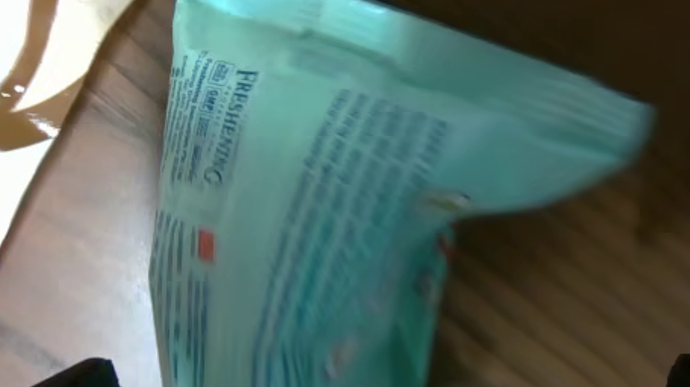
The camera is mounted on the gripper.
### Work out how far the teal packet located at 350,245 is from the camera's viewpoint. (Unit: mm) A rough figure will do. Return JSON.
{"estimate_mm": 78}

### Depth to point 448,162, please. (Unit: mm) A rough figure will do. Return JSON.
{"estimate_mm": 76}

### Calculate the distance from point 448,162 to the teal packet located at 350,245. (Unit: mm) A rough figure will do. Return JSON.
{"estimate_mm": 20}

### Quick one: depth of point 683,322? (Unit: mm) A rough figure will do. Return JSON.
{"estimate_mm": 129}

### What is the depth value of point 560,297? (Unit: mm) A rough figure will do. Return JSON.
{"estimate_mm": 126}

